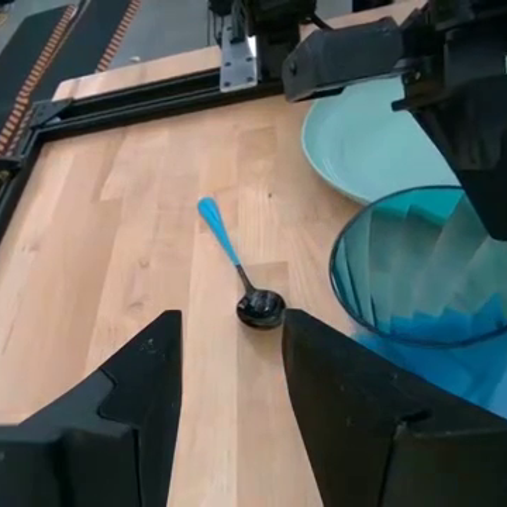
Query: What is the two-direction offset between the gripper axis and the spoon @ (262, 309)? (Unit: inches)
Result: right 2.0 / down 4.6
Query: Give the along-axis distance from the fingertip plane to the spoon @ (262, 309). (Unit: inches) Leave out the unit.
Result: 9.9
